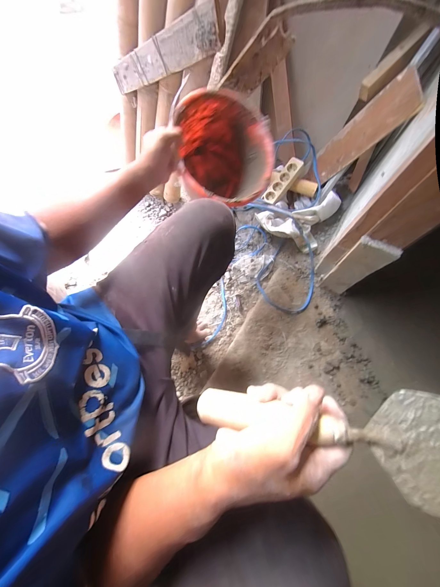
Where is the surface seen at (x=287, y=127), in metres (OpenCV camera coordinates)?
(0.265, -0.650, 0.874)

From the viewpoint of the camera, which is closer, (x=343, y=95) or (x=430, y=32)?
(x=430, y=32)

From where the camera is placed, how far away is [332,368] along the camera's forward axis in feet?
2.38

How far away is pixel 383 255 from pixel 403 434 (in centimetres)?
47.9

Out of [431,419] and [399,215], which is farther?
[399,215]

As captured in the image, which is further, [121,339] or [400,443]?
[121,339]

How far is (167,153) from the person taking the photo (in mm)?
438

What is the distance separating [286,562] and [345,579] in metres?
0.05

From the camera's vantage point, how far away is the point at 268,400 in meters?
0.22

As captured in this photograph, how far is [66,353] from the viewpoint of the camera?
0.24 meters

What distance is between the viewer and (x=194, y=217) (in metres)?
0.41

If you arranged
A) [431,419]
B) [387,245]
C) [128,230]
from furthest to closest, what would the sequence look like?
[128,230] → [387,245] → [431,419]

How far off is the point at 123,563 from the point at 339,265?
741 millimetres

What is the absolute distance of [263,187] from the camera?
52.6cm

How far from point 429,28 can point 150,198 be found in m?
1.00

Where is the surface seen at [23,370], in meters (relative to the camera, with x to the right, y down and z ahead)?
(-0.171, 0.067, 0.195)

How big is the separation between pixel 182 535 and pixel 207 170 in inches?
27.74

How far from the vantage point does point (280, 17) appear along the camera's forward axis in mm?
537

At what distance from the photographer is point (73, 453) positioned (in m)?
0.22

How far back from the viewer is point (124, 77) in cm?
67.8

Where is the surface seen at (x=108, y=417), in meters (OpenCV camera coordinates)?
(-0.139, 0.155, 0.279)

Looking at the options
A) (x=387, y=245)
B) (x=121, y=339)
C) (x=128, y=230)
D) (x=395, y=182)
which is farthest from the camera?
(x=128, y=230)

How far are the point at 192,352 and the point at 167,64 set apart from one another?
862 millimetres
